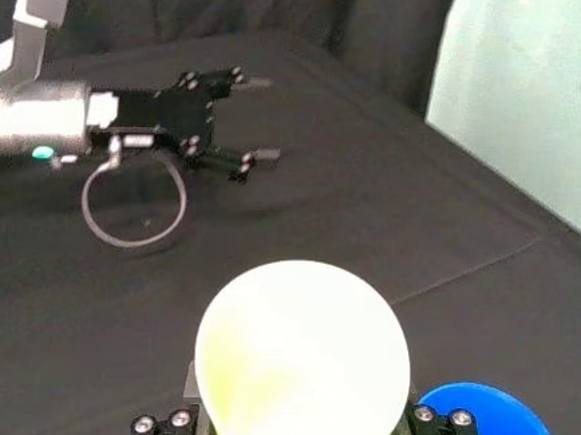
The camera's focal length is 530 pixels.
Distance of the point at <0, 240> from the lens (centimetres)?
roughly 45.8 cm
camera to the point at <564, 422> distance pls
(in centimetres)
roughly 34.3 cm
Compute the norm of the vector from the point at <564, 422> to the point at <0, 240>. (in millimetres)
roughly 466 mm
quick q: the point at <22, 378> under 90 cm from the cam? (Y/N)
Y
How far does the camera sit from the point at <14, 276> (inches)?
roughly 16.7 in
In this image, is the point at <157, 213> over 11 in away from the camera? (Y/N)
Y
